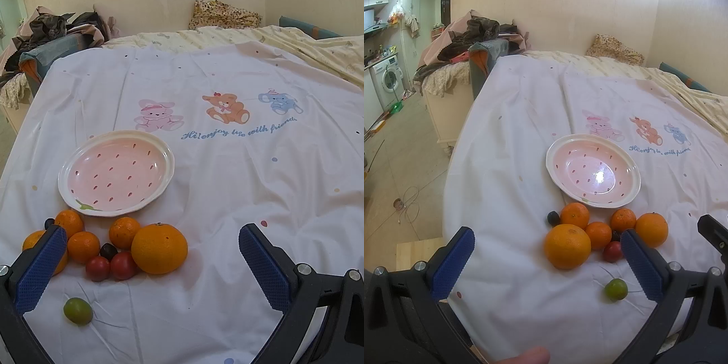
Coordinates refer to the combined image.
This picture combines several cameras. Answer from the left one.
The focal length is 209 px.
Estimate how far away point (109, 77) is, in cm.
65.3
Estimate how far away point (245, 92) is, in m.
0.505
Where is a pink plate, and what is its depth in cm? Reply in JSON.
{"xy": [162, 175], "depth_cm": 33.9}
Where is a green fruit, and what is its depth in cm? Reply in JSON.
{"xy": [77, 310], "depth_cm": 16.8}
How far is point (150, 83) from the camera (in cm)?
59.5
